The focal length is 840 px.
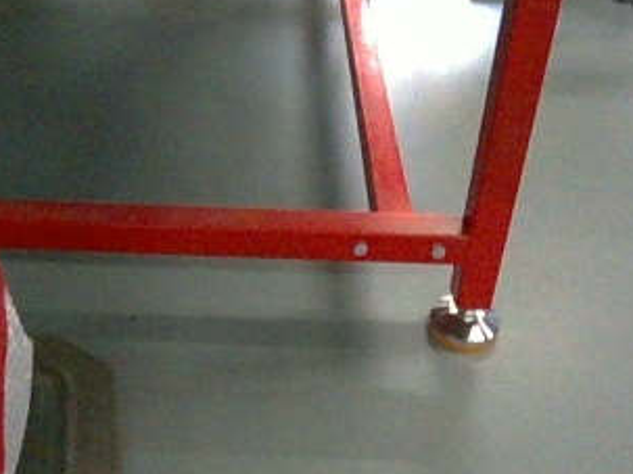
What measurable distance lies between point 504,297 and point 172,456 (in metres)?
0.45

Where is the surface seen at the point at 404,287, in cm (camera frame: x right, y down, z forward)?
(10.5, 6.0, 105.1)

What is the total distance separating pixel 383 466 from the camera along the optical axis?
824mm

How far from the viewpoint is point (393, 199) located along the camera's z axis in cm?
95.3

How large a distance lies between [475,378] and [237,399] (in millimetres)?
255

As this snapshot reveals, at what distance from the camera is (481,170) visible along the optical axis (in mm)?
847

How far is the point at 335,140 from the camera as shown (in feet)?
4.42

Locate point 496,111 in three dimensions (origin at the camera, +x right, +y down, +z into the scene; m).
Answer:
(0.167, -0.119, 0.801)

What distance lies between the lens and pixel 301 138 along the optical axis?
4.429ft

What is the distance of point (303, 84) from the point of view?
1.53 metres

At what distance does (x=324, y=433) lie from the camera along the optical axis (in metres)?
0.85

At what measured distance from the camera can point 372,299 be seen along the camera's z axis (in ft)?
3.37

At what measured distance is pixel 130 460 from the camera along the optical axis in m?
0.80

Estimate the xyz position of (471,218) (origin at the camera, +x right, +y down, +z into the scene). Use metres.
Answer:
(0.158, -0.021, 0.891)
